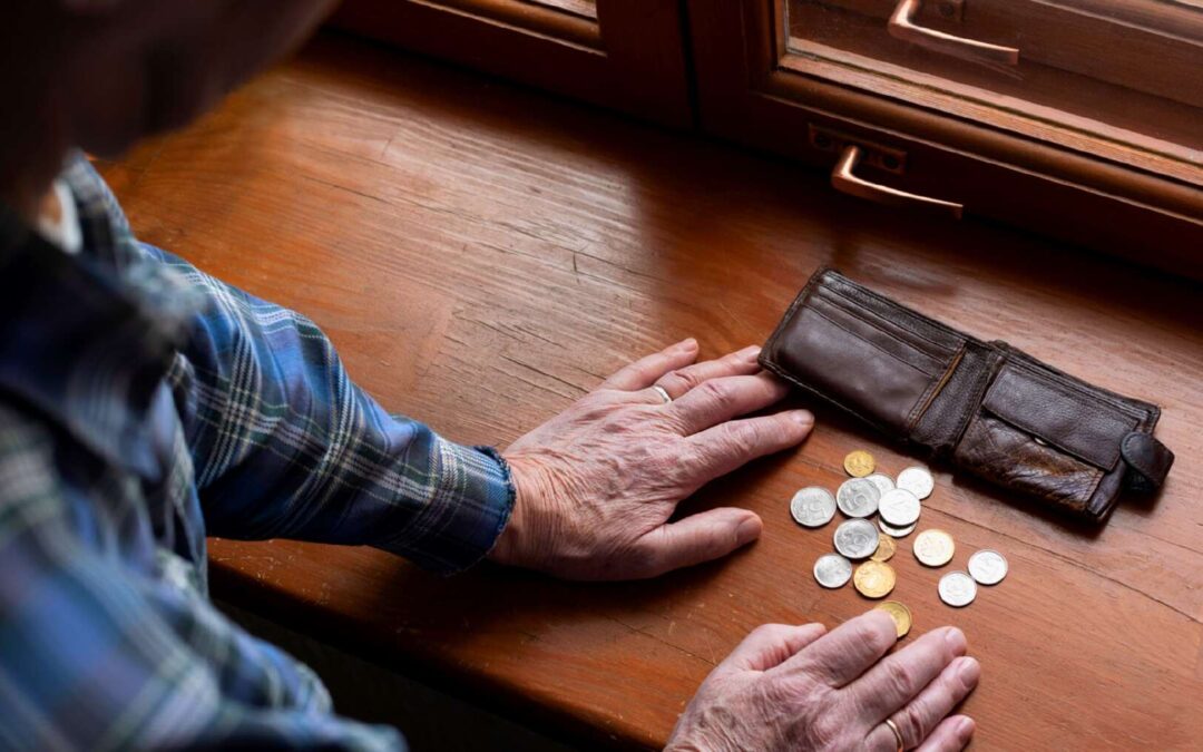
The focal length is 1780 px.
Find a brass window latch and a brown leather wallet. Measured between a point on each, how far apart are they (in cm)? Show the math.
Brass window latch: at (881, 163), depth ≈ 106.9 cm
Brown leather wallet: at (966, 399), depth ≈ 98.7 cm
Difference across the image ≈ 14.5 cm
Depth difference = 106.9 − 98.7 = 8.2 cm
Total distance = √(difference across the image² + depth difference²) = √(14.5² + 8.2²) = 16.7 cm
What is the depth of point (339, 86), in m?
1.216
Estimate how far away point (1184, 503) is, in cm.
95.3
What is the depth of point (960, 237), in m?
1.067
